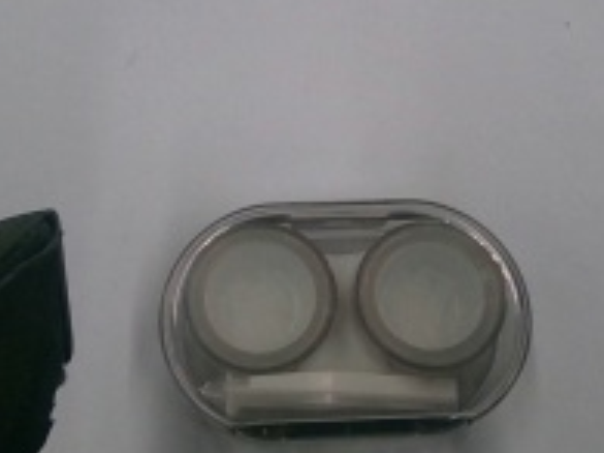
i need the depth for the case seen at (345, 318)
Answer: 12.0 cm
